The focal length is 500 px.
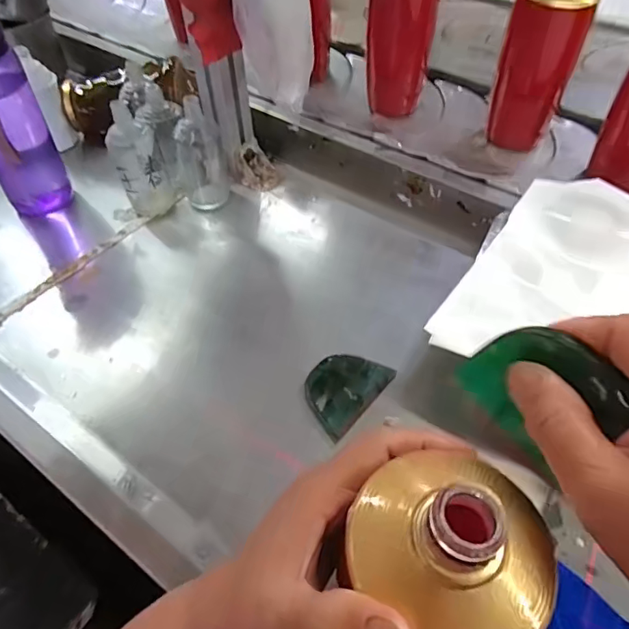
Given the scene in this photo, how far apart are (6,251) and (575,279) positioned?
1322 mm

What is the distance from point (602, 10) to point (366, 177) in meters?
0.644

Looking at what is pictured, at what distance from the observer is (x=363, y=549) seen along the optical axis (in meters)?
0.192

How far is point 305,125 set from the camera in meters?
0.634

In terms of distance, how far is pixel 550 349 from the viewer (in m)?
0.207

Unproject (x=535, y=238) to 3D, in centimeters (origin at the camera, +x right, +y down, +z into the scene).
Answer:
(20.7, -7.1, 46.9)

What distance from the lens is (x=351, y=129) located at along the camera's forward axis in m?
0.643

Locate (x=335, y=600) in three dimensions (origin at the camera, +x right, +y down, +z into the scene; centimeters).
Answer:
(0.8, 10.2, 17.9)

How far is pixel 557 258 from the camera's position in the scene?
46.1 cm

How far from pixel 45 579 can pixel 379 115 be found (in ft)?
2.149

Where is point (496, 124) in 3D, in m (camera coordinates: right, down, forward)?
(0.224, -0.235, 0.618)

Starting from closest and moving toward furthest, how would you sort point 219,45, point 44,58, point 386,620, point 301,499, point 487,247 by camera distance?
point 386,620 → point 301,499 → point 487,247 → point 219,45 → point 44,58

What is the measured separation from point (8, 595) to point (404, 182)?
0.587m

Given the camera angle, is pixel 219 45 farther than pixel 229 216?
No

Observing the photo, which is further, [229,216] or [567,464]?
[229,216]

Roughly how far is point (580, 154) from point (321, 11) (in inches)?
14.98

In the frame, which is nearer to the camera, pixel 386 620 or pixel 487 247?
pixel 386 620

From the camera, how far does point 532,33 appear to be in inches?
20.73

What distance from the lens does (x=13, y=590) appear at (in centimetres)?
46.9

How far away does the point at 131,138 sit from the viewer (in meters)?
0.520

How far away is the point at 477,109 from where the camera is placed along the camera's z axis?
0.682m

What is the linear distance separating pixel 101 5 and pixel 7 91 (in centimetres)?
58.3

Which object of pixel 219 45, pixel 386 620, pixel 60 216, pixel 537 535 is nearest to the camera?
pixel 386 620
